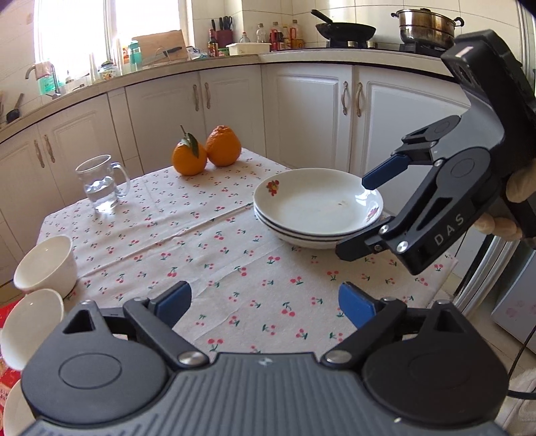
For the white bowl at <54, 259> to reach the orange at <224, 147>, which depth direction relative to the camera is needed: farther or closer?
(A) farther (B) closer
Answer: A
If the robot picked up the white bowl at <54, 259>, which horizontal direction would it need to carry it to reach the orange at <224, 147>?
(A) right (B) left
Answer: A
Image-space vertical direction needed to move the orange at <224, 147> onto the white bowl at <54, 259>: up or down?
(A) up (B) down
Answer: B
